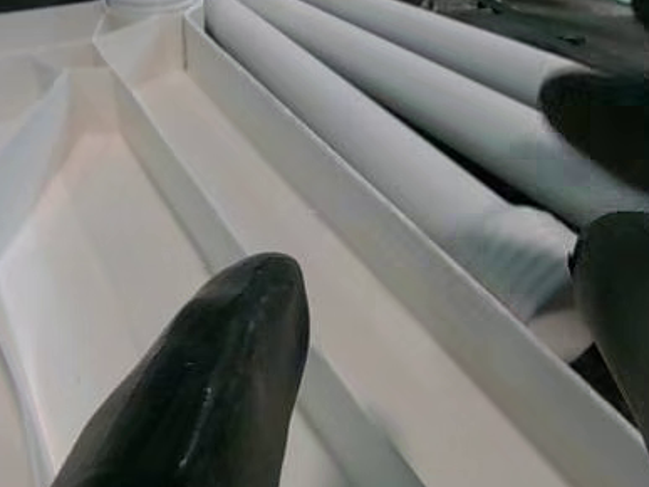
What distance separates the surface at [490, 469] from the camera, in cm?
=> Approximately 16.2 cm
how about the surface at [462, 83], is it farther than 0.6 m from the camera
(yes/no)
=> No
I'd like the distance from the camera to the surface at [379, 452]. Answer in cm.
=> Approximately 16.5 cm
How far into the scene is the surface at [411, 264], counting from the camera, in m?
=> Approximately 0.204 m
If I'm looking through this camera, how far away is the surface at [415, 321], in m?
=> Approximately 0.200 m
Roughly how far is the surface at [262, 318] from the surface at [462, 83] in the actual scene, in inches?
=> Approximately 8.8 in
